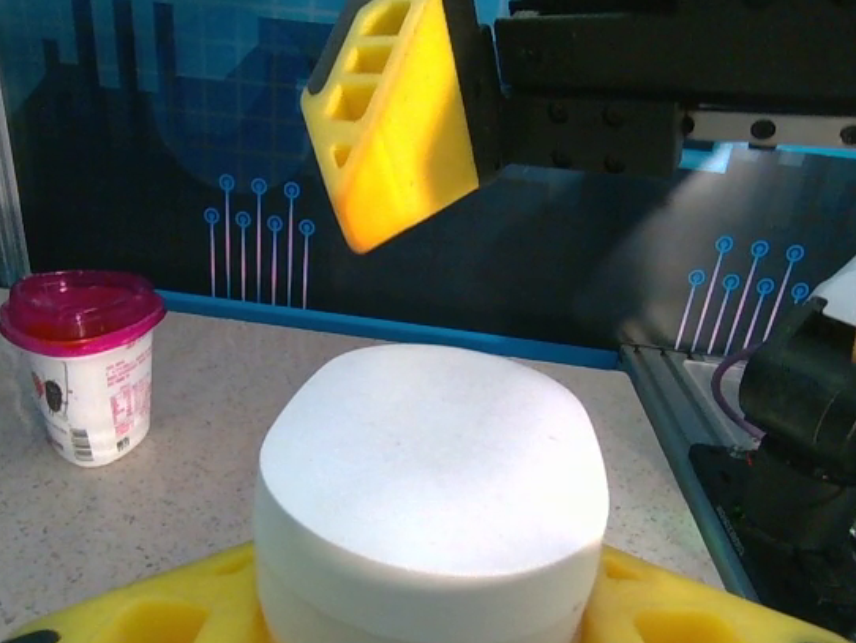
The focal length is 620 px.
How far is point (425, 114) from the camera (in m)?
0.15
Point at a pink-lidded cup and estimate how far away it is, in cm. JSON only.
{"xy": [78, 365], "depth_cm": 36.3}
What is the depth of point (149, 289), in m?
0.41
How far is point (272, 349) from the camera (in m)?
0.59
